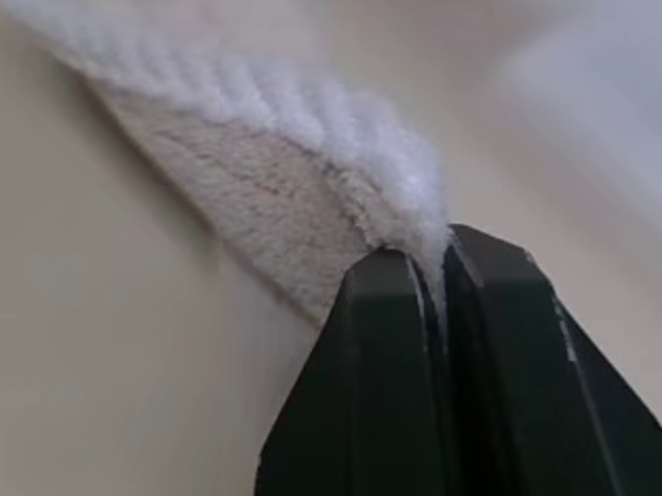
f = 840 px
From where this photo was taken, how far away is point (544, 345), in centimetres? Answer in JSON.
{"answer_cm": 7.0}

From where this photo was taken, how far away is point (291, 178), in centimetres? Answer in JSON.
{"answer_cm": 10.2}

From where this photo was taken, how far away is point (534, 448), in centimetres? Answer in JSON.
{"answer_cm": 6.2}

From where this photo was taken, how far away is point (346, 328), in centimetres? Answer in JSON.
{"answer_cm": 7.4}

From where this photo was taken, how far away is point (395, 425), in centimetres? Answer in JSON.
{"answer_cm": 6.5}

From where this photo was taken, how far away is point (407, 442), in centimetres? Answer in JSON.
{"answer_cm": 6.4}

